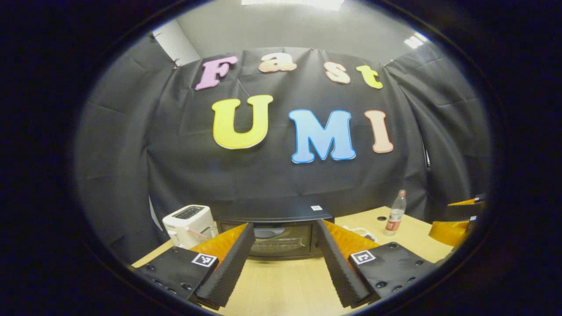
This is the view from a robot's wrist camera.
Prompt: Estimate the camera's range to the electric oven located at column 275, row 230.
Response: The electric oven located at column 275, row 230 sits about 13.2 in away.

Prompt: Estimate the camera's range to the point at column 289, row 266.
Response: The point at column 289, row 266 sits about 13.1 in away.

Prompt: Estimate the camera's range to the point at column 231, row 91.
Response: The point at column 231, row 91 sits about 30.6 in away.

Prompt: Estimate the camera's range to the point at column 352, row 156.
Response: The point at column 352, row 156 sits about 30.0 in away.

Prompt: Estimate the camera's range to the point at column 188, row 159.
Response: The point at column 188, row 159 sits about 27.8 in away.

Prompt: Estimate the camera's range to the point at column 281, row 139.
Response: The point at column 281, row 139 sits about 29.9 in away.

